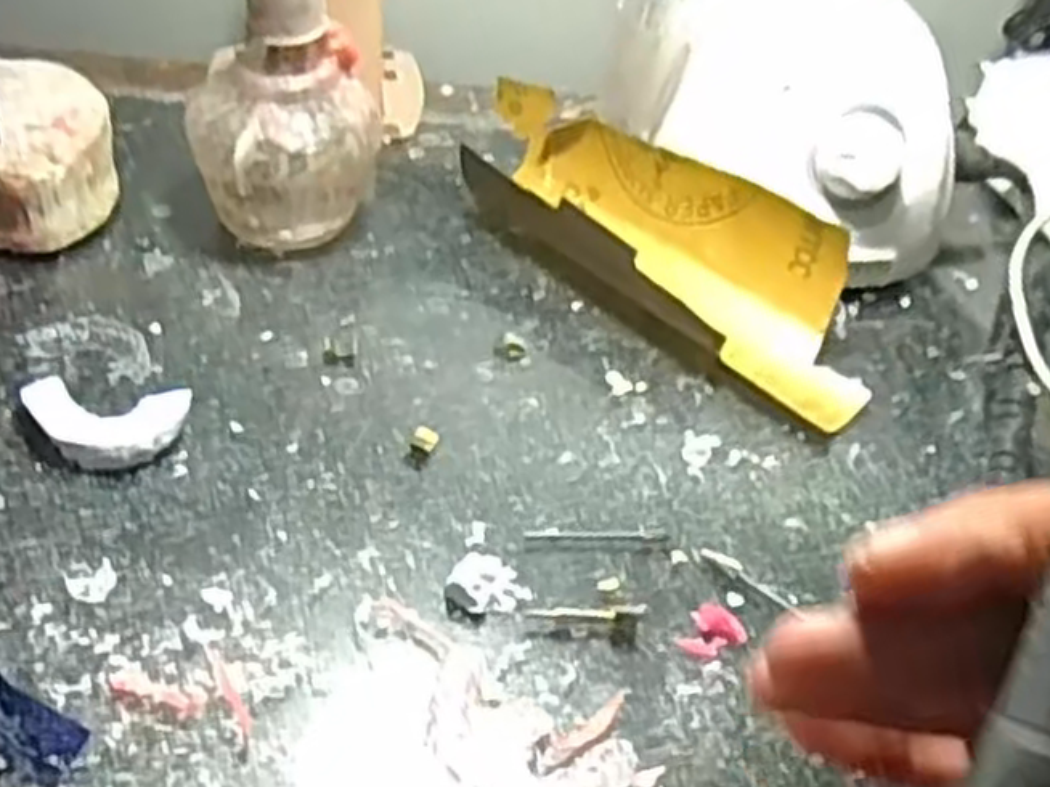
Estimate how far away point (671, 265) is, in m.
0.433
